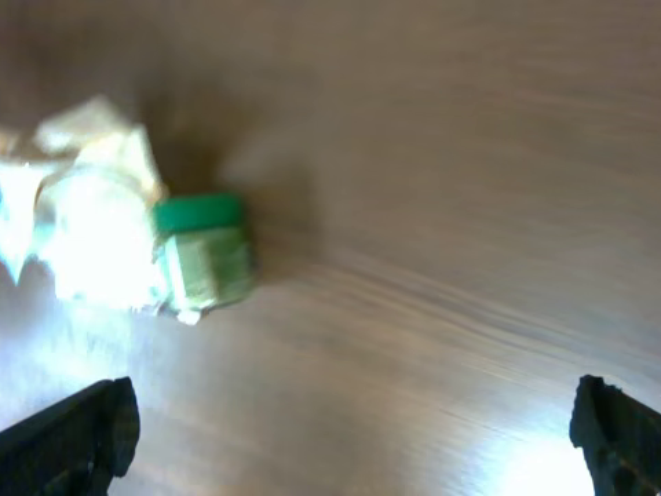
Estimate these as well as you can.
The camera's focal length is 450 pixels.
To place a caption next to the green lid outside the gap between the green lid and the gripper, should it sit to the right or left of the green lid?
Left.
Which of the gripper's sides, left or right, faces away from the green lid from the wrist camera's view?
Right.
